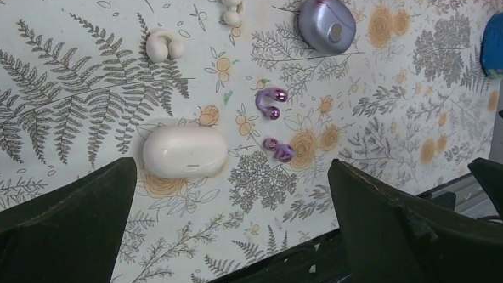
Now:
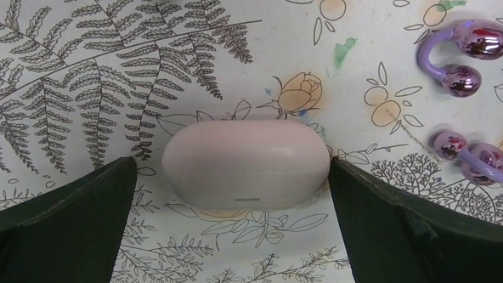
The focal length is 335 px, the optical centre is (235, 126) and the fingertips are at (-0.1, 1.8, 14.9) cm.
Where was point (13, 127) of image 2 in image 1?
[38, 128]
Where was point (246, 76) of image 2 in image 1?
[185, 105]
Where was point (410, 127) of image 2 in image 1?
[255, 136]
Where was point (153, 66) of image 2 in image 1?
[140, 95]
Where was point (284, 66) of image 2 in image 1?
[203, 101]
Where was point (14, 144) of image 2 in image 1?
[34, 141]
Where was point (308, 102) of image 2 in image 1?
[212, 121]
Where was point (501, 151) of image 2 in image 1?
[291, 147]
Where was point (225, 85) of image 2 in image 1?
[175, 109]
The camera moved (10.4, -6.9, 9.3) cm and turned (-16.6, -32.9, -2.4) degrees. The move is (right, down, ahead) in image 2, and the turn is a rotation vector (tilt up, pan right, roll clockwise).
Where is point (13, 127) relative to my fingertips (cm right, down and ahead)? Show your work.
Same point in image 1: (38, 128)
Lens distortion: small
Corrected for the turn = (38, 128) rotated by (16.6, 32.9, 2.4) degrees = (249, 29)
Shift in x = 249 − 13 = 236 px
Pixels from centre = 249 − 235 = 14 px
Depth = (focal length × move right − pixels from centre × move ahead) ÷ shift = (335 × 10.4 − 14 × 9.3) ÷ 236 = (3484 − 130.2) ÷ 236 = 3353.8 ÷ 236 = 14.2 cm
Right of the camera ≈ -9.6 cm
Down from the camera ≈ 0.1 cm
Offset = (right, down, depth) − fingertips = (-9.6, 0.1, 14.2) − (-0.1, 1.8, 14.9) = (-9.5, -1.7, -0.7) cm
Between the fingers? no
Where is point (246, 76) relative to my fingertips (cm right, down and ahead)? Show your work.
Same point in image 1: (185, 105)
Lens distortion: small
Corrected for the turn = (185, 105) rotated by (16.6, 32.9, 2.4) degrees = (396, -5)
Shift in x = 396 − 246 = 150 px
Pixels from centre = 396 − 235 = 161 px
Depth = (focal length × move right − pixels from centre × move ahead) ÷ shift = (335 × 10.4 − 161 × 9.3) ÷ 150 = (3484 − 1497.3) ÷ 150 = 1986.7 ÷ 150 = 13.2 cm
Right of the camera = (x − centre x) × depth ÷ focal length = (246 − 235) × 13.2 ÷ 335 = 0.4 cm
Down from the camera = (y − centre y) × depth ÷ focal length = (76 − 126) × 13.2 ÷ 335 = -2.0 cm
Offset = (right, down, depth) − fingertips = (0.4, -2.0, 13.2) − (-0.1, 1.8, 14.9) = (0.5, -3.8, -1.7) cm
Between the fingers? no
